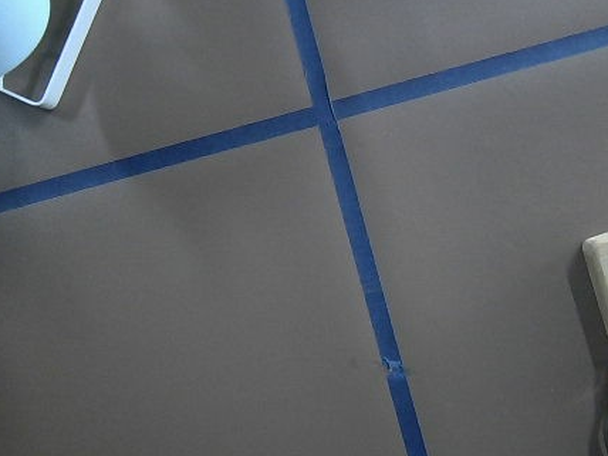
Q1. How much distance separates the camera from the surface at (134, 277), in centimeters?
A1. 33.8 centimeters.

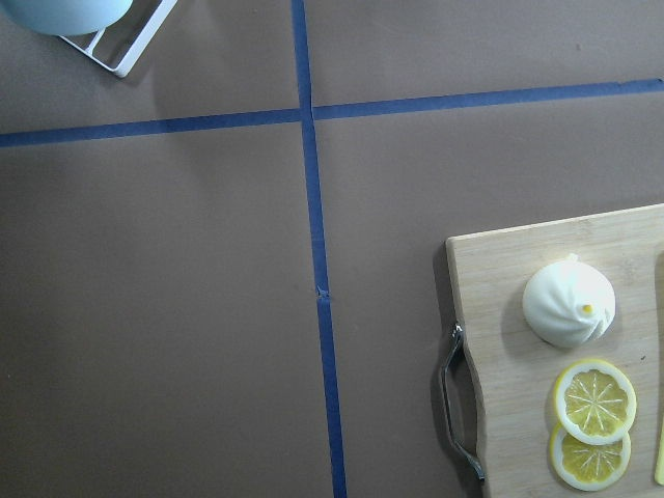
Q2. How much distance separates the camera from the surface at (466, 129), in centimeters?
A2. 35.9 centimeters.

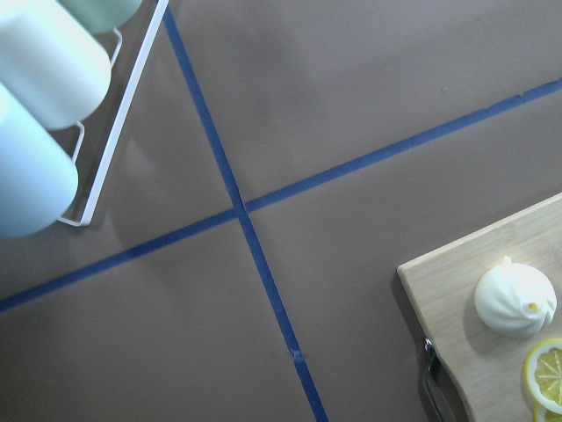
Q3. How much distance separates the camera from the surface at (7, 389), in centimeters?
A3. 35.9 centimeters.

